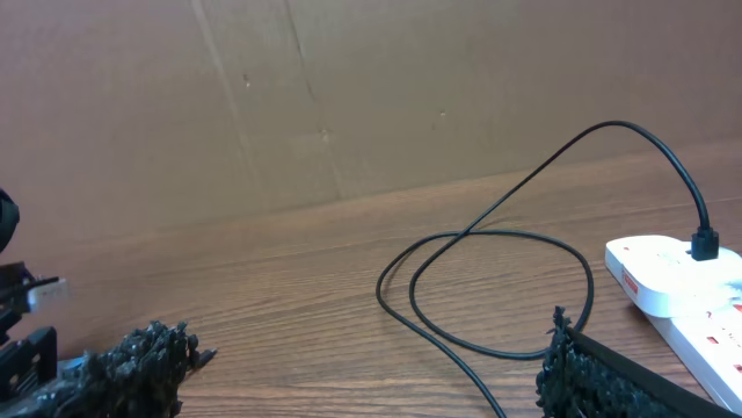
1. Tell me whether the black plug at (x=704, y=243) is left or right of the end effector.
Right.
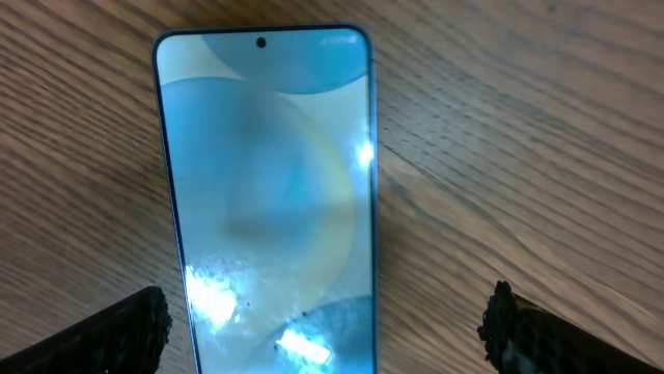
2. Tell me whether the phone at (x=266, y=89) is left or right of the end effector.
Left.
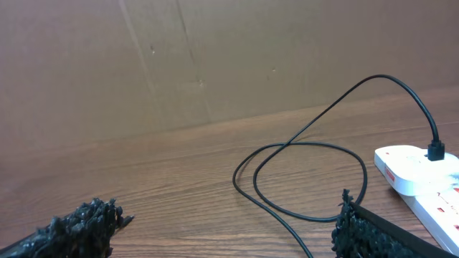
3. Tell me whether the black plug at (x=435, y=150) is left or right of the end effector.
Right.
